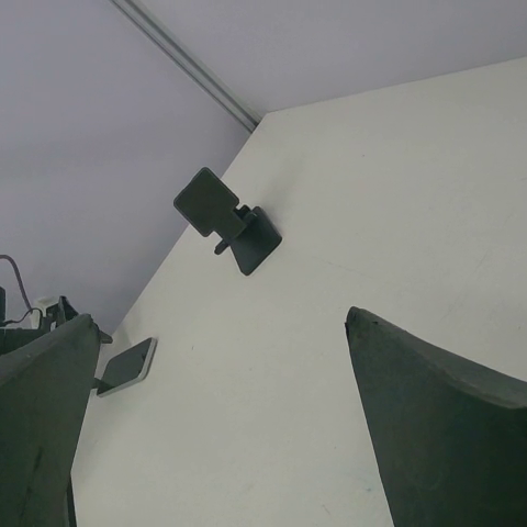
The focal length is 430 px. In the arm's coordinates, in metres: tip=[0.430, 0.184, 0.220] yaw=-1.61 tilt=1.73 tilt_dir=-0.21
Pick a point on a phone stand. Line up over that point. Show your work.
Phone stand: at (226, 220)
Spot straight below the gripper: (487, 504)
Offset right in the image ≈ -0.126 m
Offset up in the image ≈ 0.366 m
Image right, in the arm's axes = (cos(yaw), sin(yaw)) = (cos(-1.61), sin(-1.61)) = (-0.039, -0.999)
Image up, in the arm's axes = (-sin(yaw), cos(yaw)) = (0.999, -0.039)
Move = offset right × image right + offset up × image up = -0.126 × (-0.039, -0.999) + 0.366 × (0.999, -0.039) = (0.371, 0.112) m
Target = tip + move = (0.430, 0.184) + (0.371, 0.112) = (0.801, 0.296) m
Length of the move = √(0.371² + 0.112²) = 0.388 m
Lined up already (within 0.02 m)? 0.388 ≥ 0.02, so no
